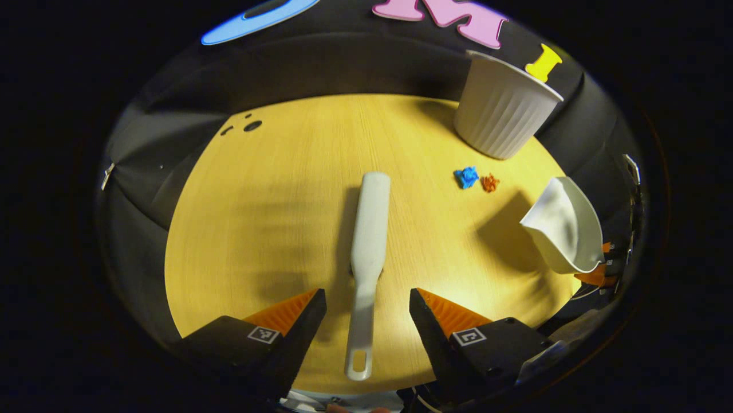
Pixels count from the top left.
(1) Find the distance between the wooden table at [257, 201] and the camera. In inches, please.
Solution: 9.1 in
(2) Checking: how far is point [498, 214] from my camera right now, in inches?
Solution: 9.4 in
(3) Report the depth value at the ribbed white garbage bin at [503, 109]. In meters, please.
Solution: 0.208 m
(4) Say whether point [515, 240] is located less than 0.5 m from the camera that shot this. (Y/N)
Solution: Y
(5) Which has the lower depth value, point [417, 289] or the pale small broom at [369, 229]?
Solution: point [417, 289]
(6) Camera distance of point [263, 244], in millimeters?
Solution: 203 mm
